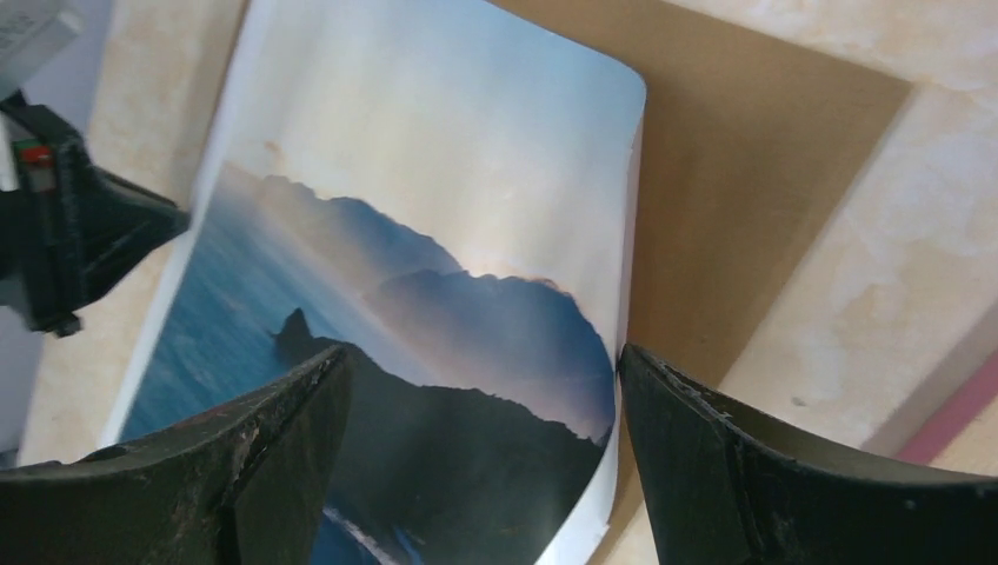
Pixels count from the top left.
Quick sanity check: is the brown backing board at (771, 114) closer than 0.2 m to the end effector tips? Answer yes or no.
yes
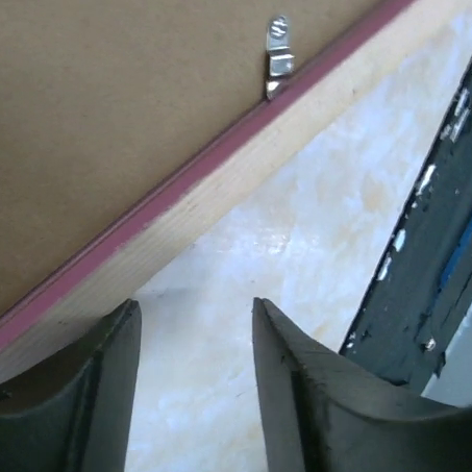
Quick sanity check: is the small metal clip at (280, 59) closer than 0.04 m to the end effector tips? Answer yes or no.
no
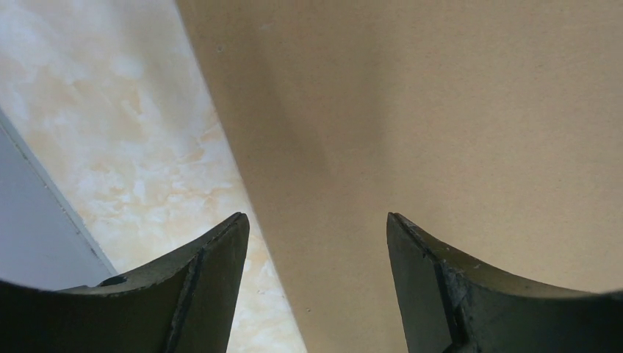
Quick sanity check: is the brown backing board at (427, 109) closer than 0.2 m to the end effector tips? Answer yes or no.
yes
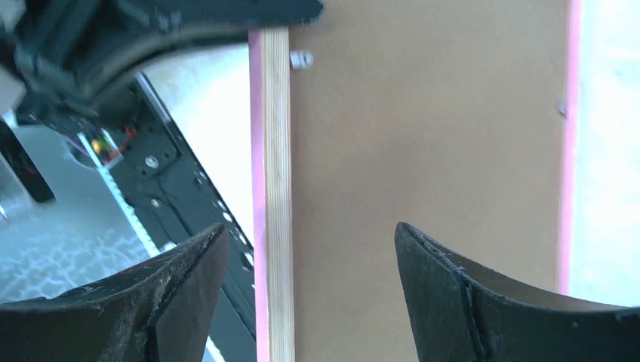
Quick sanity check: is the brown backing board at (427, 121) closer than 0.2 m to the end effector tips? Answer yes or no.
yes
